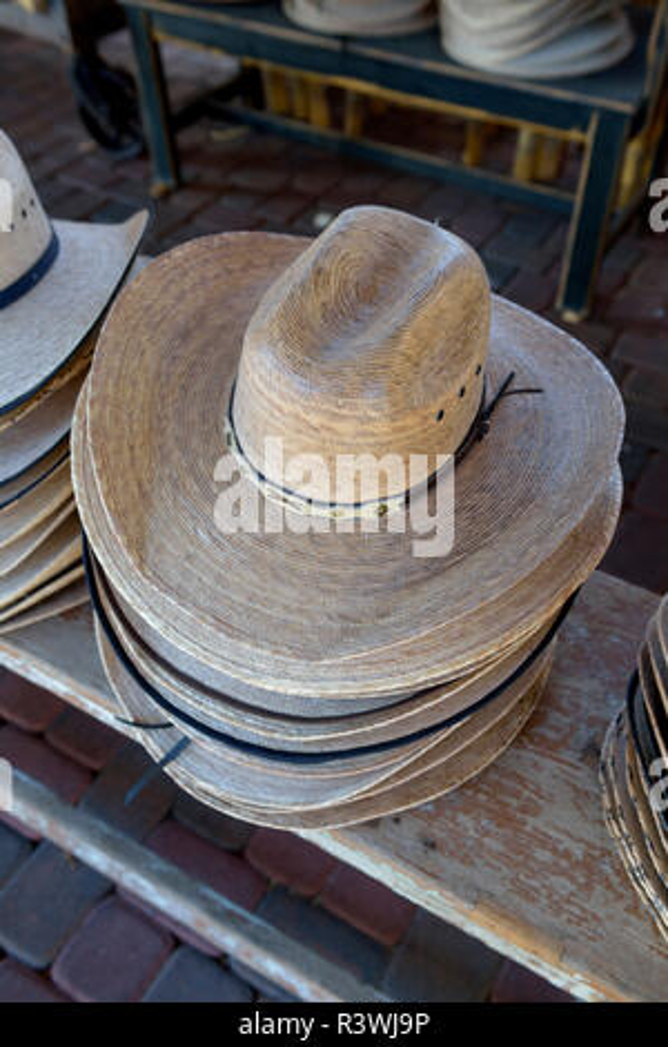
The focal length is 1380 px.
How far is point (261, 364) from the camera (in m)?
0.917
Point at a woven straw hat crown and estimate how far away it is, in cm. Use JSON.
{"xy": [366, 348], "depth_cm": 90.7}
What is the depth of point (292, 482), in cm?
94.6
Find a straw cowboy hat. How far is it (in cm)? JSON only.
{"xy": [332, 395], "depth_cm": 89.6}
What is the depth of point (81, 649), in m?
1.192
